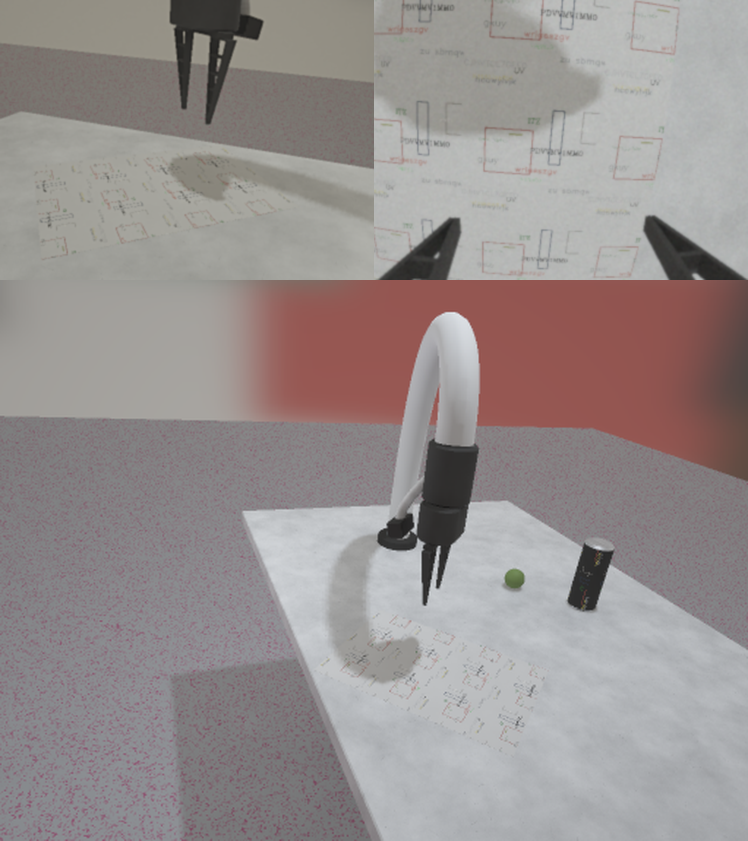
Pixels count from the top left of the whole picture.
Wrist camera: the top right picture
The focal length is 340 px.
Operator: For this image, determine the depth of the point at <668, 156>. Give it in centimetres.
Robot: 21.1
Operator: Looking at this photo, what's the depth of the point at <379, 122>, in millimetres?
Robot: 187
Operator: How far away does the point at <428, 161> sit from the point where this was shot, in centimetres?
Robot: 19.7
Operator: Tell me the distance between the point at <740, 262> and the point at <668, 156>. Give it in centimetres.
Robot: 13.1
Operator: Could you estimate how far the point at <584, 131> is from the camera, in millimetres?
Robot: 200
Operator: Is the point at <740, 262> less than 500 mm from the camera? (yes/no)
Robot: Yes.
